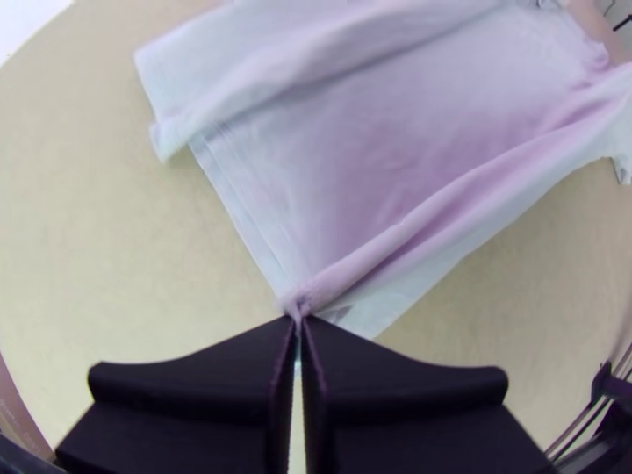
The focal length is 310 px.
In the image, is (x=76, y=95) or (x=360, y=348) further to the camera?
(x=76, y=95)

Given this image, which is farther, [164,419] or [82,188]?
[82,188]

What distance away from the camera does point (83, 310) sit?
0.606 feet

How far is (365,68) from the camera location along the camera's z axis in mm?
216

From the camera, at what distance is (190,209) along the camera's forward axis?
0.650 feet

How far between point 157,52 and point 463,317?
0.337 metres

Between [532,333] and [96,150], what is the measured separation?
1.346 ft

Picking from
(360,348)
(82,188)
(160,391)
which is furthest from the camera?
(82,188)

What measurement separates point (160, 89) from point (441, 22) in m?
0.268

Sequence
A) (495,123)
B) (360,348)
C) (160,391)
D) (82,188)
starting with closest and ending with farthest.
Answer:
(160,391) → (360,348) → (82,188) → (495,123)

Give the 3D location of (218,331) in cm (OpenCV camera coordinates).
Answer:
(-6.7, 6.5, 19.4)

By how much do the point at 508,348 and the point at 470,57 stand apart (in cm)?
26.8

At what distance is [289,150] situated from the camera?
0.206m

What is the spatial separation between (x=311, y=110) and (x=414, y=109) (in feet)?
0.270

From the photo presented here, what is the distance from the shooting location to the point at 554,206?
0.738 feet

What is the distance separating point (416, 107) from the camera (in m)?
0.217

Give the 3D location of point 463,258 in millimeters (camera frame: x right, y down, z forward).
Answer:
(113, 16, 212)

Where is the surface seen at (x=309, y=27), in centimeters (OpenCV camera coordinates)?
(-0.3, -18.0, 21.6)

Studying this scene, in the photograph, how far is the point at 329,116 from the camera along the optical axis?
8.28 inches

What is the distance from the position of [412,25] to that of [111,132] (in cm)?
28.2

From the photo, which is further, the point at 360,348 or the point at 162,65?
the point at 162,65

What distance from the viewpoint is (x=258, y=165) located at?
20.4 cm

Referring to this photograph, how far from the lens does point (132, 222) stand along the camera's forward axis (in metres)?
0.193
